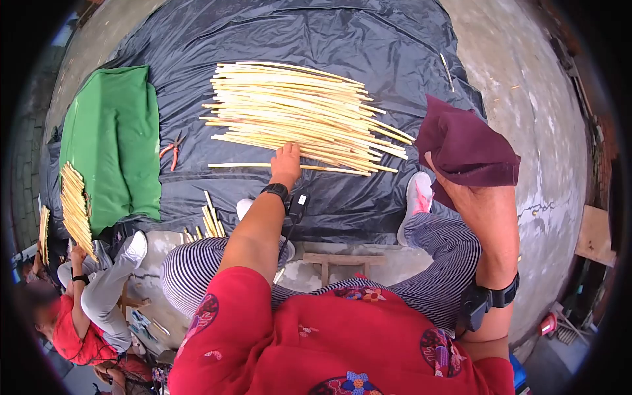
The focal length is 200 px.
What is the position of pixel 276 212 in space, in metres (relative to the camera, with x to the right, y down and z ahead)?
(-0.072, 0.013, 0.363)

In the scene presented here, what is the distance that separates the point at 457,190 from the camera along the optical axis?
14.8cm

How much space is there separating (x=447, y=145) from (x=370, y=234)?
22.58 inches

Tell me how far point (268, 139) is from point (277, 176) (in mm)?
191

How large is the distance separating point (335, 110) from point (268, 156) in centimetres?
25.5

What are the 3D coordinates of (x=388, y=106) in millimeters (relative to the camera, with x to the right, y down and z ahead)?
(244, -329, 588)

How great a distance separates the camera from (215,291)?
198mm

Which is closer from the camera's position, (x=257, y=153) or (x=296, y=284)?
(x=257, y=153)

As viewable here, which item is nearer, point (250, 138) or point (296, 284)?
point (250, 138)

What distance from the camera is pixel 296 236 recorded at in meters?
0.67

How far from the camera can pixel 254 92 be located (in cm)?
54.2

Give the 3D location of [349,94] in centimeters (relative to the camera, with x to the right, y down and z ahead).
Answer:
(10.3, -33.9, 54.9)

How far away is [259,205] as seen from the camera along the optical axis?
34.6 cm

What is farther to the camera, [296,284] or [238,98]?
[296,284]

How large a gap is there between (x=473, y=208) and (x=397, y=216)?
533mm

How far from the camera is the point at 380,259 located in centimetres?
69.0

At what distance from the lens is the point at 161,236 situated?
71.7cm

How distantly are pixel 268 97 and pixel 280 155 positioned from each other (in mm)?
203

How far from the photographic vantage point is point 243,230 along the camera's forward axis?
0.29 metres

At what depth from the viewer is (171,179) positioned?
645mm

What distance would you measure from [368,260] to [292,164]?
1.416 feet
